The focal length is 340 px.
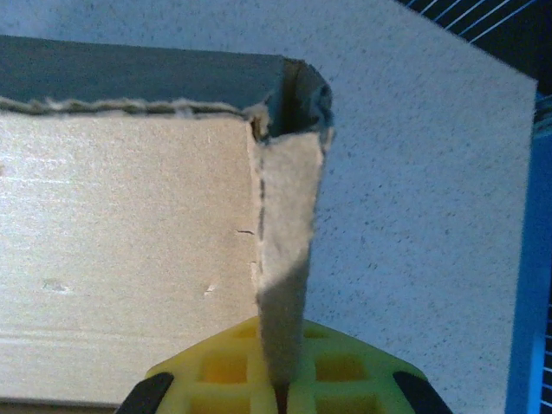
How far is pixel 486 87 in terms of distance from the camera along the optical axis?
1.294 ft

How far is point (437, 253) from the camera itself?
344 millimetres

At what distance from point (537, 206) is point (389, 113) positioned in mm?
248

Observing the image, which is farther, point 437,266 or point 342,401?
point 437,266

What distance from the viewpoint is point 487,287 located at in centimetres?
36.3

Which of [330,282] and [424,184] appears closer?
[330,282]

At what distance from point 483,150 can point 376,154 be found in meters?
0.15

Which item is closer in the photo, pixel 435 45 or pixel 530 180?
pixel 435 45

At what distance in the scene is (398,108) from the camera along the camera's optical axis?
1.135ft

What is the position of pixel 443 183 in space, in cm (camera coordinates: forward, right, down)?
(35.7, 17.7, -2.5)

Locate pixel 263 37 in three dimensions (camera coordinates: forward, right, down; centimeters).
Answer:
(30.2, -1.2, -15.1)

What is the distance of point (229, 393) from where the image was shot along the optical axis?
59mm

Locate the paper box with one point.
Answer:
(120, 242)

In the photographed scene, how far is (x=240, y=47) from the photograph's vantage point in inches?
11.56

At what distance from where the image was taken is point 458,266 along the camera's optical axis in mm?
353

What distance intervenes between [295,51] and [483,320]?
337 millimetres

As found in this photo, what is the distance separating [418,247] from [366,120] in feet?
0.45

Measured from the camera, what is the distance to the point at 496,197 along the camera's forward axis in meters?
0.38
